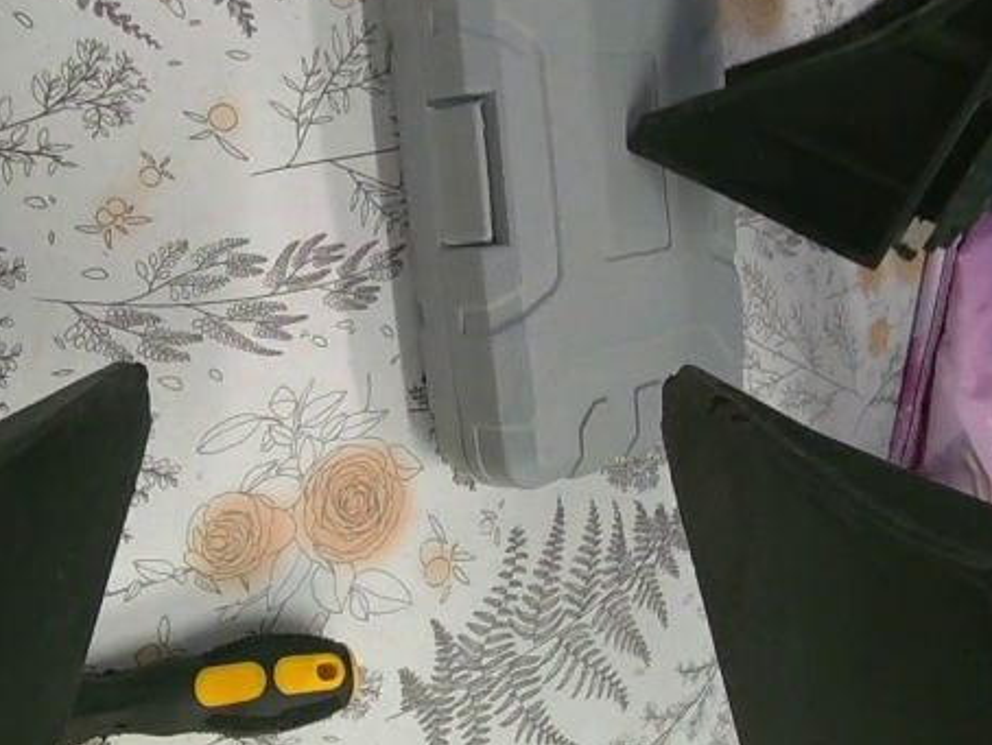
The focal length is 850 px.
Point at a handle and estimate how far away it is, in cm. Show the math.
Pixel: (258, 684)
Edge pixels: (207, 653), (212, 733)
Size in pixels = √((212 - 207)² + (733 - 653)²) = 80 px
Physical size ≈ 2.1 cm
Depth = focal length · physical size / size in pixels = 850 · 2.1 / 80 = 22.3 cm
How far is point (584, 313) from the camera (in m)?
0.260
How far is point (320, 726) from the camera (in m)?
0.267
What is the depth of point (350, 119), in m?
0.267
